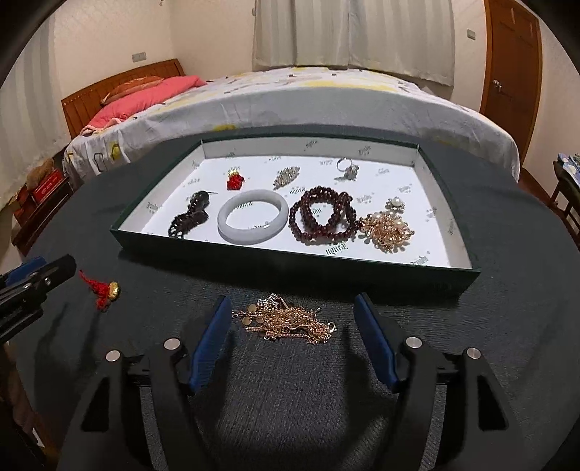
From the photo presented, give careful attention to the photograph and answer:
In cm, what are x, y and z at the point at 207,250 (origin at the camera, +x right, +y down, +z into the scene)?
(-6.1, 0.5, 15.1)

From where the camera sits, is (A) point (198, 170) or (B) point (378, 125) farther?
(B) point (378, 125)

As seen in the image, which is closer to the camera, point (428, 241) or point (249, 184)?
point (428, 241)

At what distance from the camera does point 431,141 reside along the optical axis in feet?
1.182

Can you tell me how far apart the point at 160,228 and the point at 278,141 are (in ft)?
0.643

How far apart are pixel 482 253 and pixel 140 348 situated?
0.315m

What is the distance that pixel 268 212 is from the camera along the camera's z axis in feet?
0.714

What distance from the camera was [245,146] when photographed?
30.7cm

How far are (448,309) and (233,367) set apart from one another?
157 mm

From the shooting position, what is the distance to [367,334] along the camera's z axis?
93 millimetres

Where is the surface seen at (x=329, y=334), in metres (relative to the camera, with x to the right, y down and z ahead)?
(0.023, 0.058, 0.133)

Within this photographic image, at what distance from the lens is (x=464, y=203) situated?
21.6 centimetres

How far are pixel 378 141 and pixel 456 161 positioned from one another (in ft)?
0.610

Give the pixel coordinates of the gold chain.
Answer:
(286,320)

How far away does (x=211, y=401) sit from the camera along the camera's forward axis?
0.105 meters

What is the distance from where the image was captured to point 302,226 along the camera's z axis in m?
0.200

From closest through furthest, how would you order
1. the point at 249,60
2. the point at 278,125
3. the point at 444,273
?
the point at 444,273, the point at 278,125, the point at 249,60

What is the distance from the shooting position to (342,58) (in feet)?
4.094
